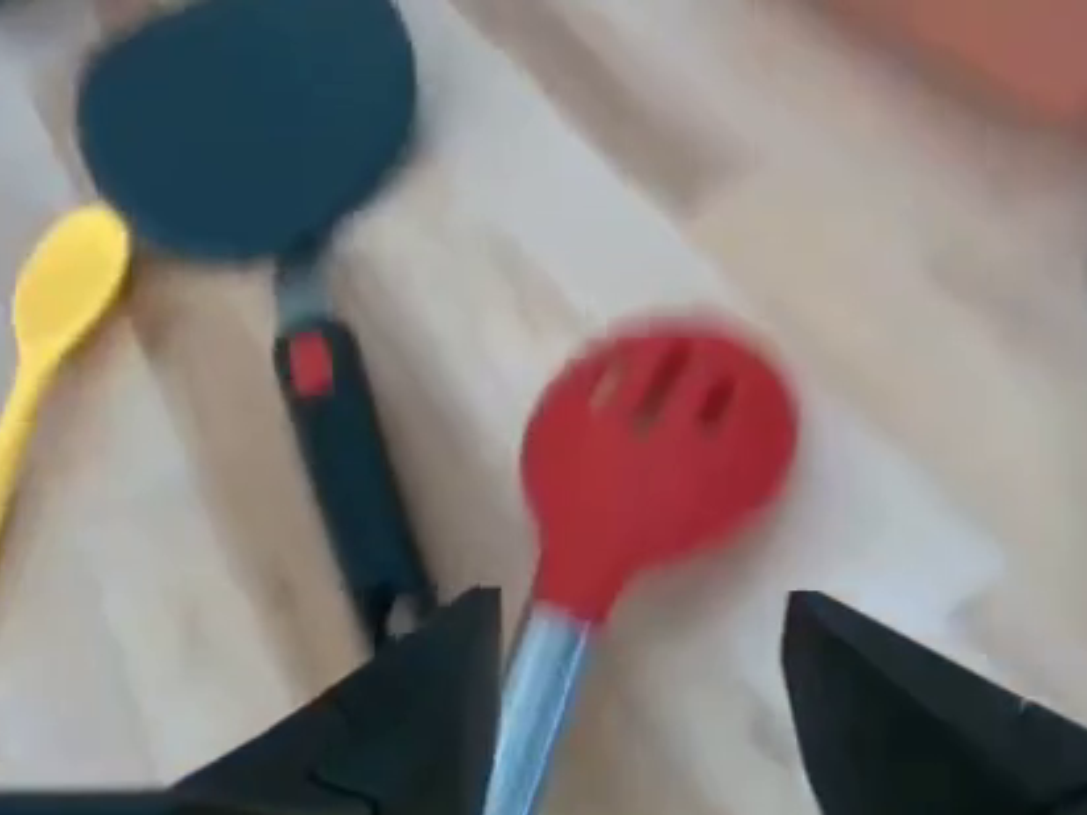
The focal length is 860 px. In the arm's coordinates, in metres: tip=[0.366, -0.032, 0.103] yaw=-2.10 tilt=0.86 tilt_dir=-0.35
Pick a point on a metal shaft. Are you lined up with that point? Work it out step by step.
Metal shaft: pixel (544, 673)
Spot straight below the gripper: (713, 771)
Error right in the image ≈ -0.034 m
Error up in the image ≈ 0.016 m
Image right, in the arm's axes = (cos(yaw), sin(yaw)) = (cos(-2.10), sin(-2.10)) = (-0.505, -0.863)
Image up, in the arm's axes = (-sin(yaw), cos(yaw)) = (0.863, -0.505)
Move = error right · image right + error up · image up = -0.034 · (-0.505, -0.863) + 0.016 · (0.863, -0.505) = (0.031, 0.021) m
Goal = tip + move = (0.366, -0.032) + (0.031, 0.021) = (0.397, -0.011) m
Length of the move = √(0.031² + 0.021²) = 0.037 m
Lined up (within 0.02 m)? 0.037 ≥ 0.02, so no
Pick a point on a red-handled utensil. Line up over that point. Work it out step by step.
Red-handled utensil: pixel (660, 433)
Spot straight below the gripper: (713, 771)
Error right in the image ≈ -0.005 m
Error up in the image ≈ 0.074 m
Image right, in the arm's axes = (cos(yaw), sin(yaw)) = (cos(-2.10), sin(-2.10)) = (-0.505, -0.863)
Image up, in the arm's axes = (-sin(yaw), cos(yaw)) = (0.863, -0.505)
Move = error right · image right + error up · image up = -0.005 · (-0.505, -0.863) + 0.074 · (0.863, -0.505) = (0.066, -0.033) m
Goal = tip + move = (0.366, -0.032) + (0.066, -0.033) = (0.432, -0.065) m
Length of the move = √(0.066² + (-0.033)²) = 0.074 m
Lined up before moving (within 0.02 m)? 0.074 ≥ 0.02, so no
